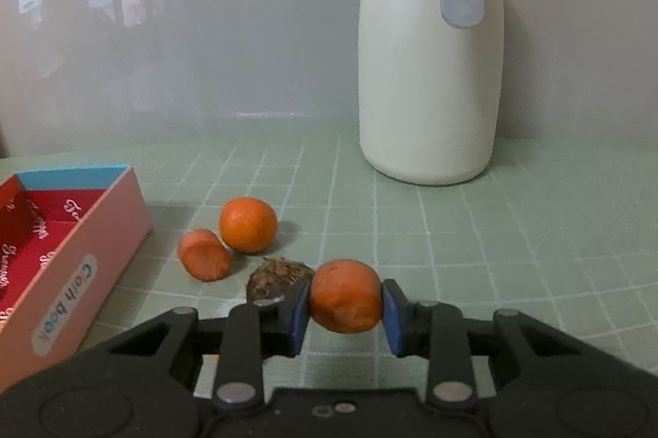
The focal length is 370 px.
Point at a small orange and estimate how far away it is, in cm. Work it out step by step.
Pixel: (249, 222)
Endpoints: (219, 225), (277, 225)
Apparent size = 277 - 219 = 58 px
True size ~ 3.9 cm
Distance from the camera = focal length * true size / apparent size = 370 * 3.9 / 58 = 24.9 cm
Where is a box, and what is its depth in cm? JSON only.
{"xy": [52, 238], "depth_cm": 25.5}
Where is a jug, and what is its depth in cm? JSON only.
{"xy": [429, 38], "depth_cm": 24.2}
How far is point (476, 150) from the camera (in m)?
0.30
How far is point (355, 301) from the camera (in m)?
0.12
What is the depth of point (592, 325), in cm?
17.4
